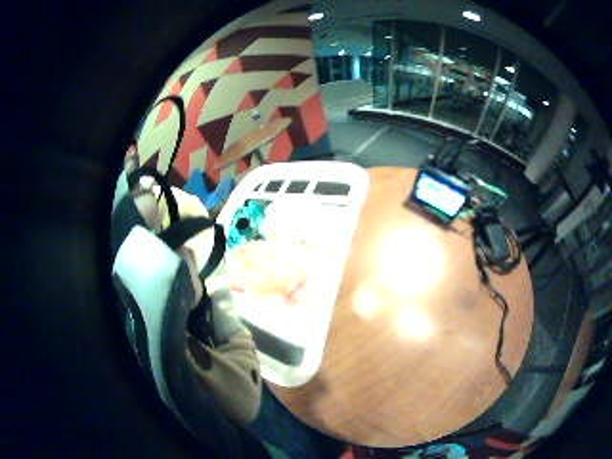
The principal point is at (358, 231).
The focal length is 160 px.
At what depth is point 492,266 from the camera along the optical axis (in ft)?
0.882

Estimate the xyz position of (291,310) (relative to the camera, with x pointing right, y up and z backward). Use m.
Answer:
(-0.114, -0.135, -0.228)

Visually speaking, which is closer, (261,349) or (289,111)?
(261,349)

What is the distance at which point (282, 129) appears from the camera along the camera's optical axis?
72.3 cm

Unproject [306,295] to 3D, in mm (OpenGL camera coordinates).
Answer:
(-87, -107, -240)

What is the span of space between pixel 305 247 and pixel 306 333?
15.5cm

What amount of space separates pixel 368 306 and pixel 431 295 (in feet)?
0.401

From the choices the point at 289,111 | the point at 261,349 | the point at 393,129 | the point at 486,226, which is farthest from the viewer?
the point at 393,129

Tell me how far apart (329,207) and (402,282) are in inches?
8.25

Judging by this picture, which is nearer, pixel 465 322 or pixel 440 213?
pixel 465 322

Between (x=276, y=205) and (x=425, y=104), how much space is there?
3.964 meters

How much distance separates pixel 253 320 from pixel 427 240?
0.393 m

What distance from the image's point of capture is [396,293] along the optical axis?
27.1 centimetres

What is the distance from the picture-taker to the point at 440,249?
30.9 cm

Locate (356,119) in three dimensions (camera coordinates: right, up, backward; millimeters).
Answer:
(-37, 1984, -2317)

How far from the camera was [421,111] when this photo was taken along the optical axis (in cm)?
218.6

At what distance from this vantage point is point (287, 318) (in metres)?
0.222

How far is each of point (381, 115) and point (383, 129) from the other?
0.477 m

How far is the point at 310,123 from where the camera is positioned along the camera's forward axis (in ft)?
4.376

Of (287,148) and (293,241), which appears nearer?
(293,241)

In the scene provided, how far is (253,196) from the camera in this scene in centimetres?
29.0

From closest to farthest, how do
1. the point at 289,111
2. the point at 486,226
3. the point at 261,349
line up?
the point at 261,349
the point at 486,226
the point at 289,111

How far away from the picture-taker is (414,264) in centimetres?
29.7
